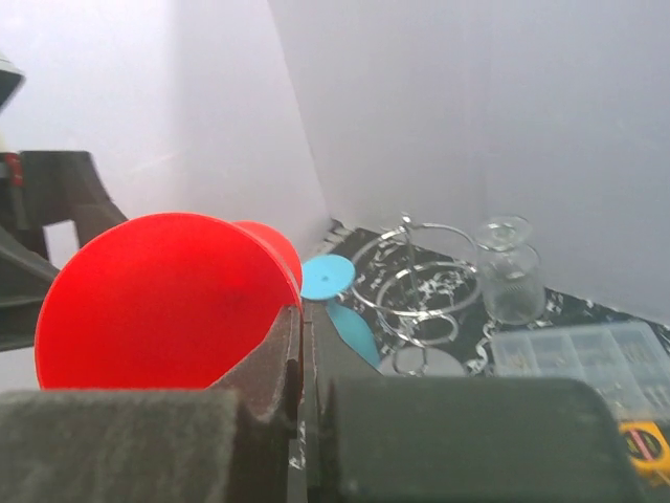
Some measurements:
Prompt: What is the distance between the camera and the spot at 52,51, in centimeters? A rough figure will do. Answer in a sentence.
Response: The depth of the spot at 52,51 is 59 cm.

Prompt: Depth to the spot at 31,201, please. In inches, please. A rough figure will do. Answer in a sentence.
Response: Relative to the camera, the spot at 31,201 sits at a depth of 11 in.

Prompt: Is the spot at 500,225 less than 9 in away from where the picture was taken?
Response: No

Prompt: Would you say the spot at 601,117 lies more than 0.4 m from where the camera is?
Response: Yes

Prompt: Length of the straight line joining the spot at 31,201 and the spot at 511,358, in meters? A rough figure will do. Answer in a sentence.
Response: From the spot at 31,201 to the spot at 511,358 it is 0.59 m.

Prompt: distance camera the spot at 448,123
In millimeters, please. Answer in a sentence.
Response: The distance between the lens and the spot at 448,123 is 720 mm.

